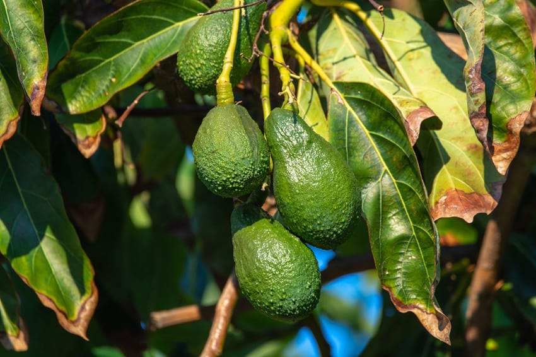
1. How much distance separates the camera from the green leaf located at (390, 200)? Use a full sentence.
By my estimate, the green leaf located at (390, 200) is 32 inches from the camera.
2. how far away is the yellow-green stem located at (265, 80) from the camera in this shot
Use a full sentence.
Relative to the camera, the yellow-green stem located at (265, 80) sits at a depth of 32 inches.
3. What size is the green leaf located at (390, 200) along its longest edge? Use a full sentence.
Lengthwise, the green leaf located at (390, 200) comes in at around 8 inches.
4. What's the biggest dimension of the small bumpy avocado located at (311, 182)? Use a full sentence.
The span of the small bumpy avocado located at (311, 182) along its longest direction is 4 inches.
